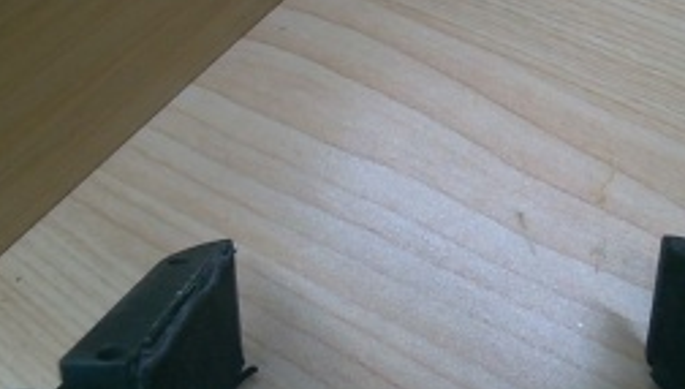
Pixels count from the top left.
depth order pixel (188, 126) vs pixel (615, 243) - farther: pixel (188, 126)
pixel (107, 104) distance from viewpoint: 0.12 m
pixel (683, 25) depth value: 0.14 m
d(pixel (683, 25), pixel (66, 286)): 0.15 m
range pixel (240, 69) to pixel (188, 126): 0.02 m
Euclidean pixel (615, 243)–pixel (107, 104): 0.10 m
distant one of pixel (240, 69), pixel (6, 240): pixel (240, 69)
